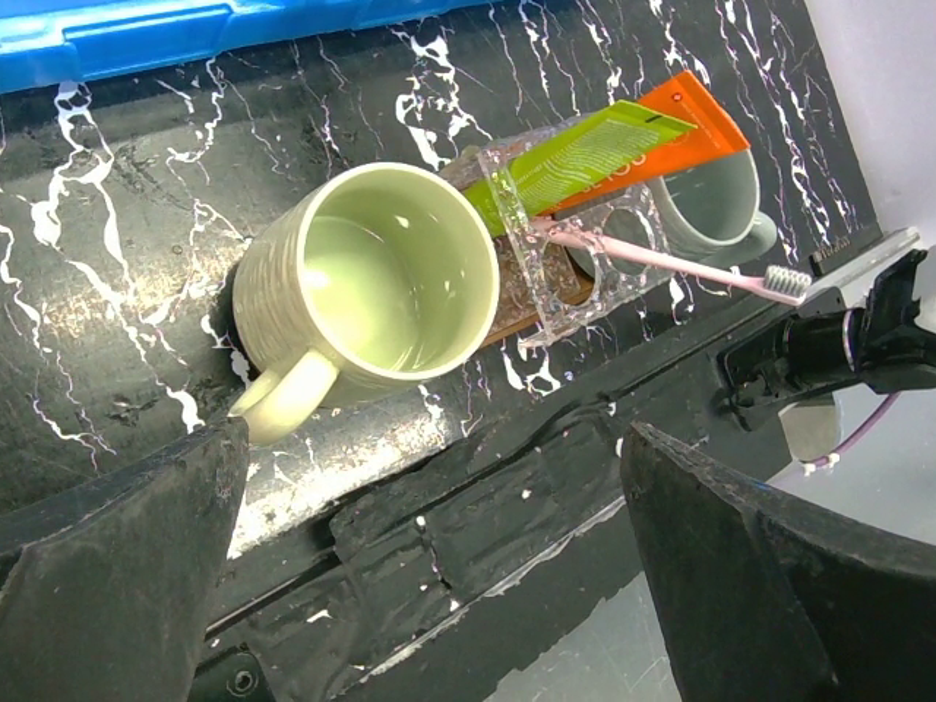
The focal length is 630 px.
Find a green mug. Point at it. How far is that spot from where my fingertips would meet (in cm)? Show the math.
Where the fingertips would meet: pixel (431, 432), depth ~ 14.9 cm
Green mug: pixel (369, 278), depth ~ 33.1 cm
Forward = object depth - fingertip depth = 33.1 - 14.9 = 18.2 cm
Right of the fingertips ~ -3.6 cm
Down from the fingertips ~ -5.9 cm
Total distance = sqrt(forward**2 + right**2 + down**2) = sqrt(18.2**2 + (-3.6)**2 + (-5.9)**2) = 19.5 cm
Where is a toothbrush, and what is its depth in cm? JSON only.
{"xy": [783, 285], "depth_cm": 29.6}
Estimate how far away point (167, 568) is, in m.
0.10
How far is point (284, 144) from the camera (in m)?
0.36
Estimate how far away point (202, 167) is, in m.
0.33
